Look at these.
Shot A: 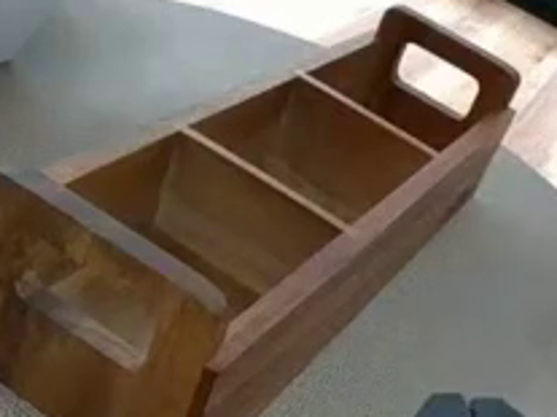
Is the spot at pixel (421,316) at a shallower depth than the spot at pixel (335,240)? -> nope
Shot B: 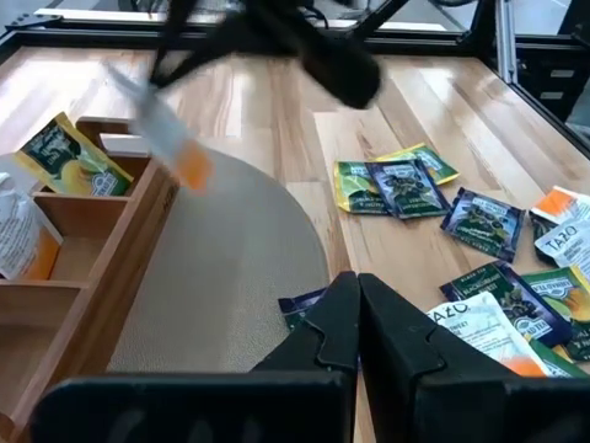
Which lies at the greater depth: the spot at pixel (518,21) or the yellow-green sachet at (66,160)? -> the spot at pixel (518,21)
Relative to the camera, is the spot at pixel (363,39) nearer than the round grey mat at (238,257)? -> nope
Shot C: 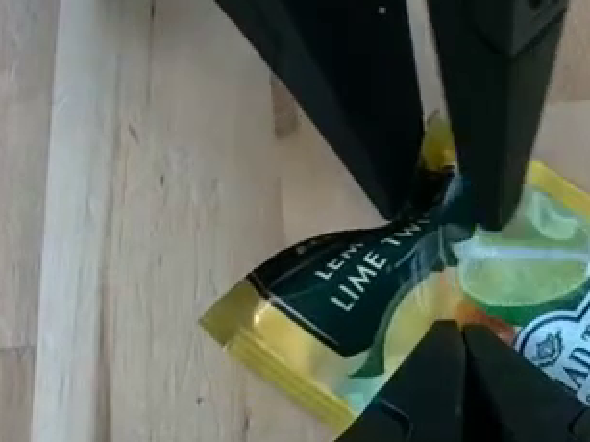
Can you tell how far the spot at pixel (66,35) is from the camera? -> ~18.2 centimeters
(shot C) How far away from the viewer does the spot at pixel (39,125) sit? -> ~17.2 centimeters
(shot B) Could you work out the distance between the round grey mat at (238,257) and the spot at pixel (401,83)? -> ~40.0 centimeters
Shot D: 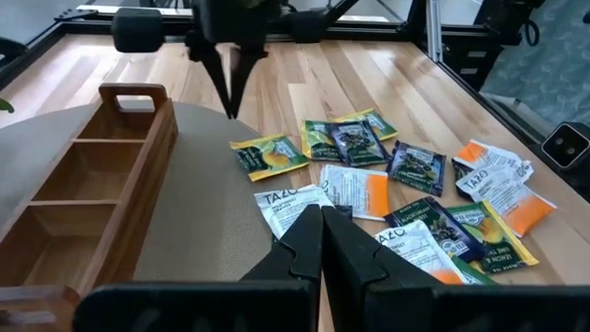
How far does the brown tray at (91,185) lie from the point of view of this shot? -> ~29.8 centimeters
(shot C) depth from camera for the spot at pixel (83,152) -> ~16.8 centimeters
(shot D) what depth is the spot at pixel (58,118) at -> ~38.7 centimeters
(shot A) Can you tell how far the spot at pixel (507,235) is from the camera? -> ~38.3 centimeters
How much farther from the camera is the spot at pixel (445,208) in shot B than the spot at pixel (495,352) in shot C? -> 27.1 centimeters
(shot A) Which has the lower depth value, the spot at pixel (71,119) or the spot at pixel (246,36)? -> the spot at pixel (71,119)
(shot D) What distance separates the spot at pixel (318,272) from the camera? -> ~6.2 centimeters
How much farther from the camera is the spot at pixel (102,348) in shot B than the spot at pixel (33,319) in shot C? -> 9.2 centimeters
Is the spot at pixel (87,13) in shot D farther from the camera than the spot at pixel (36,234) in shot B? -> yep
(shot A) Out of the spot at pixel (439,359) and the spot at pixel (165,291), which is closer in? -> the spot at pixel (165,291)
